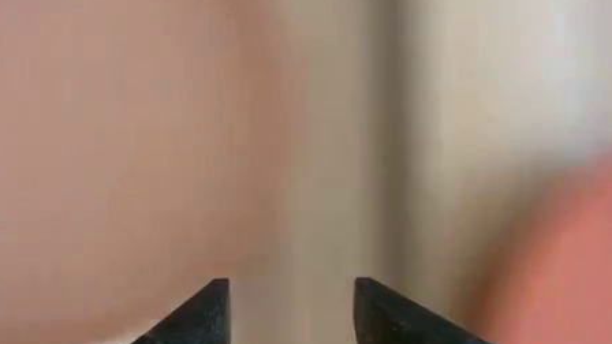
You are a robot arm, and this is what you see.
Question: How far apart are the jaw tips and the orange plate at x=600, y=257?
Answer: 18.3 cm

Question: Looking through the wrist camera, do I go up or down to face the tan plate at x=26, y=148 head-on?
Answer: up

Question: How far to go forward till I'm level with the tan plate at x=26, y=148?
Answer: 7.4 cm

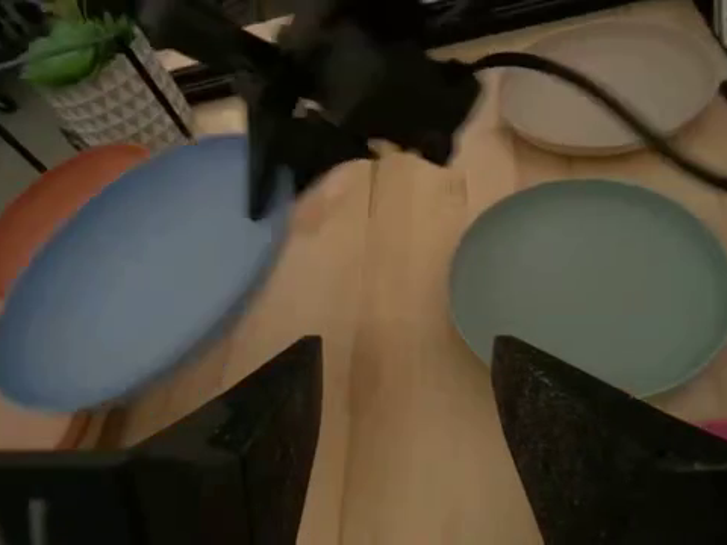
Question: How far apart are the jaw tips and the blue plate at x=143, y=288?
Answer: 23.9 cm

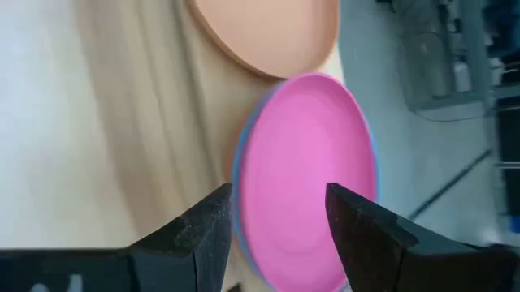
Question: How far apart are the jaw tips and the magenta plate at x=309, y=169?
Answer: 14.2 cm

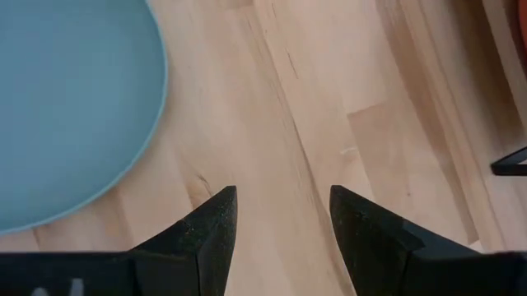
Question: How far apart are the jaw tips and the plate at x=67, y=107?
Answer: 15.2 cm

